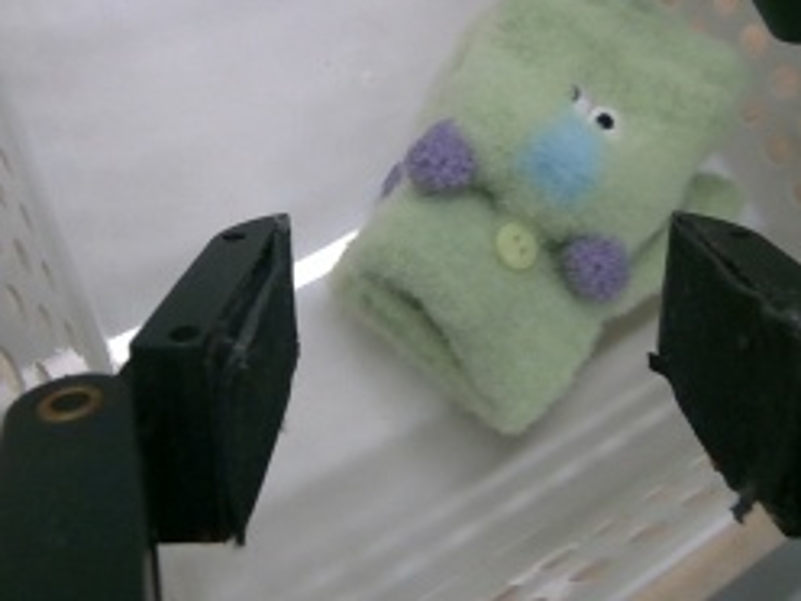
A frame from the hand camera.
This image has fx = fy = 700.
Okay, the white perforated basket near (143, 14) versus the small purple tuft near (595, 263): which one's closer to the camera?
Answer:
I'd say the small purple tuft.
